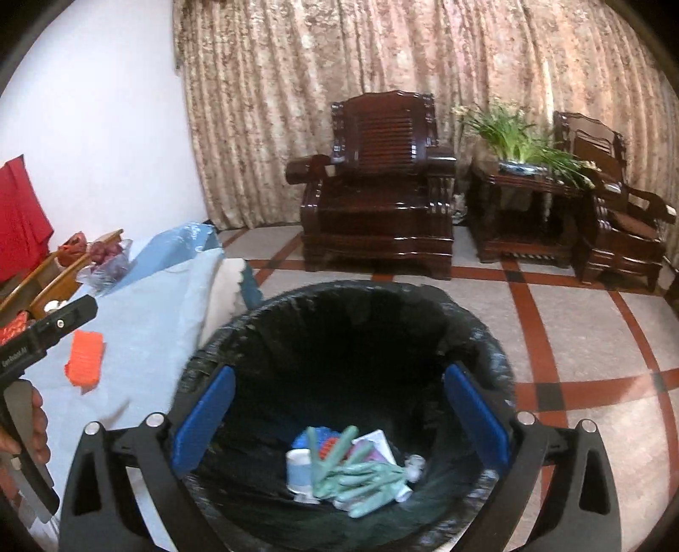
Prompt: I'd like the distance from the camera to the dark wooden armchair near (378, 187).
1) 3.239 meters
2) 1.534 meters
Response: 2

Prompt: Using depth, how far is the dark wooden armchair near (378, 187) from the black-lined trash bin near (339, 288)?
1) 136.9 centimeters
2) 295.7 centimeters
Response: 1

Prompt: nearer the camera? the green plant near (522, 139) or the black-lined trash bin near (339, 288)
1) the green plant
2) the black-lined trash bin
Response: 2

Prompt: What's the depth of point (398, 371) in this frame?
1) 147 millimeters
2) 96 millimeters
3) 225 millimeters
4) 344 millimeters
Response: 4

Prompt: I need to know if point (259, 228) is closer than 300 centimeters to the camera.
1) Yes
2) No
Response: 1

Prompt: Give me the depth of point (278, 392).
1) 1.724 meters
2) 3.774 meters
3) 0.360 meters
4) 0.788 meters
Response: 3

